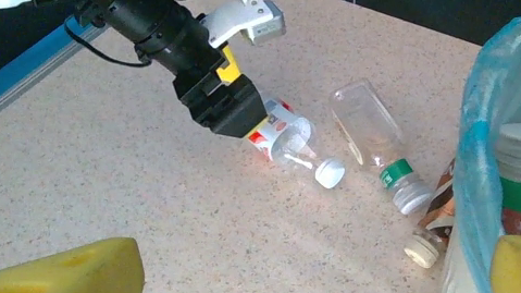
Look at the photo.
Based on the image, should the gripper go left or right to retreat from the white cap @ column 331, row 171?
left
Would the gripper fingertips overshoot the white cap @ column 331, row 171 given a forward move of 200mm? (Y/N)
N
